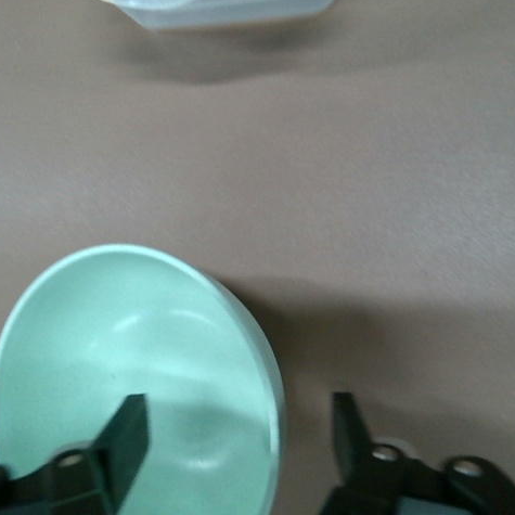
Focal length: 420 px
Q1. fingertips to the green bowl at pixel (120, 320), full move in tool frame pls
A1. Left: 6.1 cm / up: 2.3 cm / forward: 4.8 cm

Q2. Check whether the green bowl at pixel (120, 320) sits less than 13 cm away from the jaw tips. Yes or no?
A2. Yes

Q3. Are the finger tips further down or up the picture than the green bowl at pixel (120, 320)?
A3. Down

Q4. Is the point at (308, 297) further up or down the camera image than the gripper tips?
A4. Up

